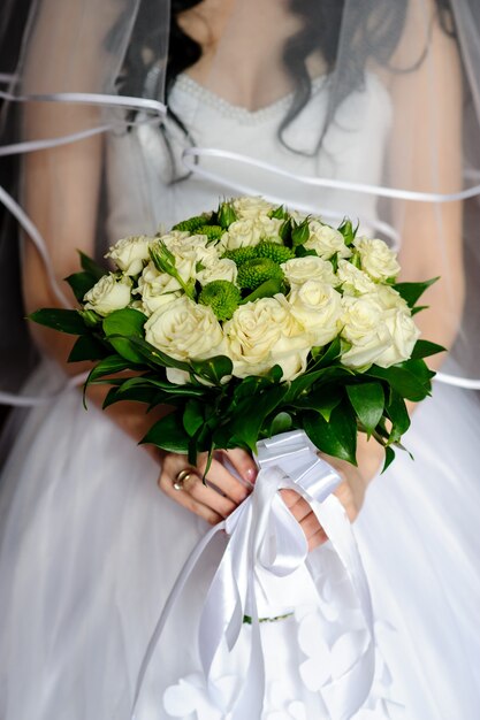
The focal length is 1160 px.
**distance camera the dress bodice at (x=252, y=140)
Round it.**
1.27 m.

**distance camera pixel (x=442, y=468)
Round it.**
1.20 m.

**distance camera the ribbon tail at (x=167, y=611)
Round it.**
1.00 m.

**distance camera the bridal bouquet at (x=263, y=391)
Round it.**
0.92 m.

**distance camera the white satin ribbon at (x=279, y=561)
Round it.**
0.98 m.

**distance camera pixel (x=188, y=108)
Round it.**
1.26 m.

